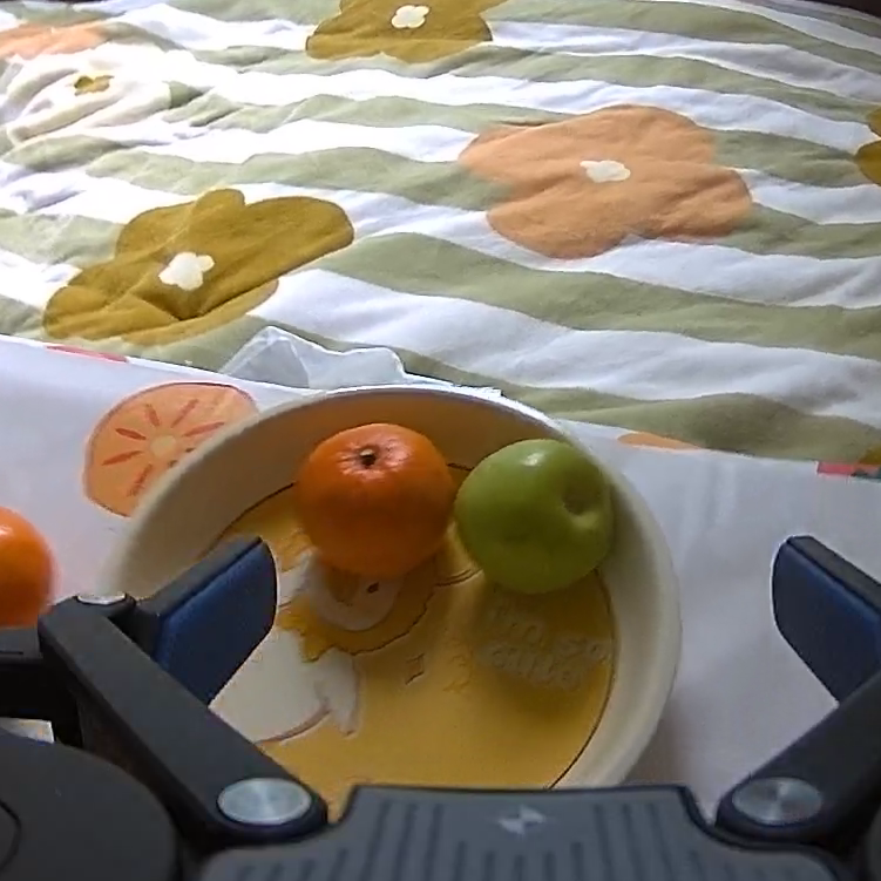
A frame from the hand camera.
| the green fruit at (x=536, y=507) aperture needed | 2.1 inches. |
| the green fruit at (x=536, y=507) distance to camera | 11.2 inches. |
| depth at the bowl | 11.5 inches. |
